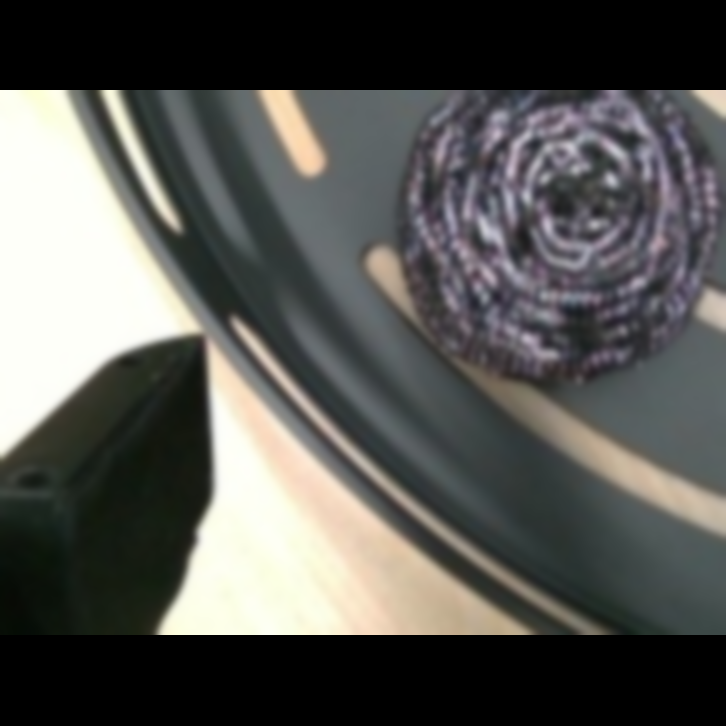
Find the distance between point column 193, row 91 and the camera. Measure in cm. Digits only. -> 17.6
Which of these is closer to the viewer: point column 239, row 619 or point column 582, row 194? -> point column 582, row 194
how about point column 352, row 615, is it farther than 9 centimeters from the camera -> Yep.
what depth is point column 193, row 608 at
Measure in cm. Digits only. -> 17.8
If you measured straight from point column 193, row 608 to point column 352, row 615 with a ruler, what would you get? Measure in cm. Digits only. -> 3.6
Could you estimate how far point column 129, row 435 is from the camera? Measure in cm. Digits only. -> 7.5
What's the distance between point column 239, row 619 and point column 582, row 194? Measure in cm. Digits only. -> 11.8
